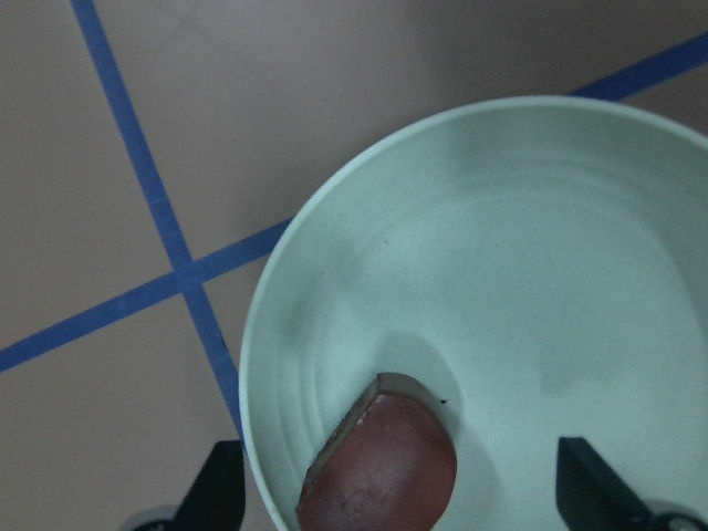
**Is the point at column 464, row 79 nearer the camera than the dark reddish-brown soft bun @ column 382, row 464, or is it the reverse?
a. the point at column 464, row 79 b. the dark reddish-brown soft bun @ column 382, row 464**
b. the dark reddish-brown soft bun @ column 382, row 464

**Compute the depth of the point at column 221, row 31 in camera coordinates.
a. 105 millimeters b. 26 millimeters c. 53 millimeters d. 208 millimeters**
d. 208 millimeters

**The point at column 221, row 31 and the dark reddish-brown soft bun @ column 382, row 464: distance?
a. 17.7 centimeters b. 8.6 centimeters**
a. 17.7 centimeters

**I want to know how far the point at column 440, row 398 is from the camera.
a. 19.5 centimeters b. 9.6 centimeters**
a. 19.5 centimeters

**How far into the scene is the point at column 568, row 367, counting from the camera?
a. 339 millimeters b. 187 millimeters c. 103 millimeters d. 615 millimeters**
b. 187 millimeters

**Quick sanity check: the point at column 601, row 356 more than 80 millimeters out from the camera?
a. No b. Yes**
b. Yes

